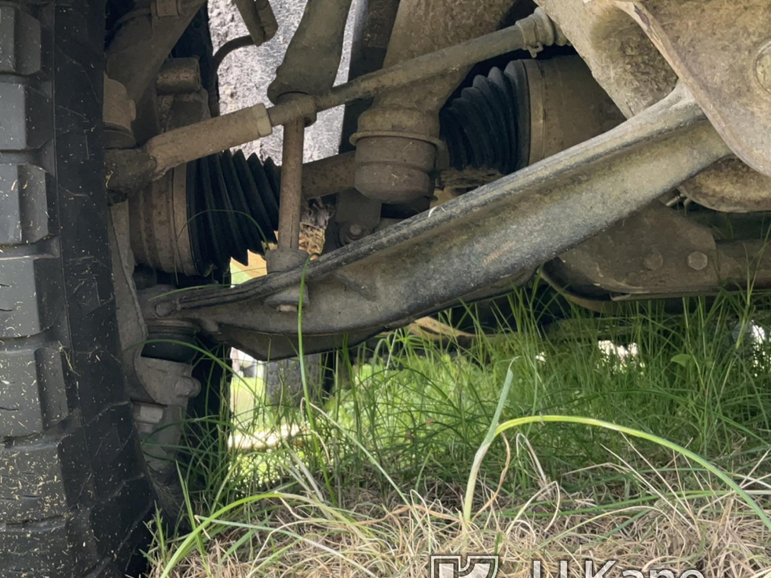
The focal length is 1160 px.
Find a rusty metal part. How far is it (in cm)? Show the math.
Pixel: (477, 231)
Endpoints: (151, 312), (717, 133)
Size in pixels = √((717 - 151)² + (312 - 133)²) = 594 px
Physical size ≈ 45.0 cm
Distance = focal length · physical size / size in pixels = 1160 · 45.0 / 594 = 87.9 cm
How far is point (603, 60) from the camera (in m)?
0.788
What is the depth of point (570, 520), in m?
0.872
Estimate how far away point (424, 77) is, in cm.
97.0
